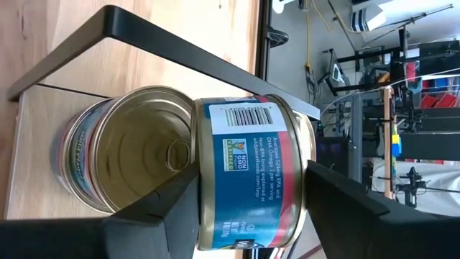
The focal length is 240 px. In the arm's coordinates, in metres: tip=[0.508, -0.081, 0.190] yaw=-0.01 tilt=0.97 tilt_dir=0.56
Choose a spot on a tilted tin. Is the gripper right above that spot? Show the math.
Tilted tin: pixel (248, 173)
Going straight down, the gripper lands at: (257, 169)
Gap right in the image ≈ -0.016 m
Gap up in the image ≈ 0.000 m
Image right, in the arm's axes = (cos(yaw), sin(yaw)) = (cos(-0.01), sin(-0.01)) = (1.000, -0.010)
Image up, in the arm's axes = (-sin(yaw), cos(yaw)) = (0.010, 1.000)
Move = gap right × image right + gap up × image up = -0.016 × (1.000, -0.010) + 0.000 × (0.010, 1.000) = (-0.016, 0.000) m
Goal = tip + move = (0.508, -0.081) + (-0.016, 0.000) = (0.492, -0.081) m
Distance to move = √((-0.016)² + 0.000²) = 0.016 m
Lined up (within 0.02 m)? 0.016 < 0.02, so yes
